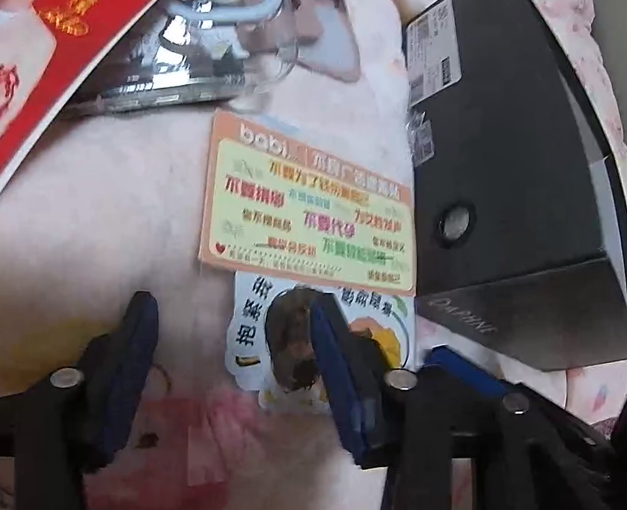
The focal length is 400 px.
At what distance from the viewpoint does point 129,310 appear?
0.099 meters

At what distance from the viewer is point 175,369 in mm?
114

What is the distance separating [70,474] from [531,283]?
0.176 meters

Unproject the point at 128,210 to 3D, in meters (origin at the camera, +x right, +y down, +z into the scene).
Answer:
(-0.055, -0.013, 0.110)

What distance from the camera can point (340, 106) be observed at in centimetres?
18.4

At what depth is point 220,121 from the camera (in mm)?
136

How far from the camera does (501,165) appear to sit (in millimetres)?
178

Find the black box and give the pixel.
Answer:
[514,167]

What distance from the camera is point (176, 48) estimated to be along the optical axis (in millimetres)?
111

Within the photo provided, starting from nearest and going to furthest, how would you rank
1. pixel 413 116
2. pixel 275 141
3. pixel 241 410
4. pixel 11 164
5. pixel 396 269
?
pixel 11 164 → pixel 241 410 → pixel 275 141 → pixel 396 269 → pixel 413 116

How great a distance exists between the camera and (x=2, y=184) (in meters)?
0.079

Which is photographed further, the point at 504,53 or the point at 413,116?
the point at 413,116

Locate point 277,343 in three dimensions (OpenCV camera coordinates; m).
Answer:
(-0.011, 0.030, 0.133)

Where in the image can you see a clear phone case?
(215,37)

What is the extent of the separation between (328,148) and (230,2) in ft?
0.246

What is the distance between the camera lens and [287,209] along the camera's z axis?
0.485ft

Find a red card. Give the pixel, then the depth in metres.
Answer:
(19, 37), 0.078 metres

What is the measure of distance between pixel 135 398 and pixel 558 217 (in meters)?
0.166

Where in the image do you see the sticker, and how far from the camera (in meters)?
[290,335], 0.134 meters

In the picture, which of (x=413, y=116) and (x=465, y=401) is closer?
(x=465, y=401)

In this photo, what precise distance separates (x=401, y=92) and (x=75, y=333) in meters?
0.215

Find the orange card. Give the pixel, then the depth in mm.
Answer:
(309, 210), 155 mm
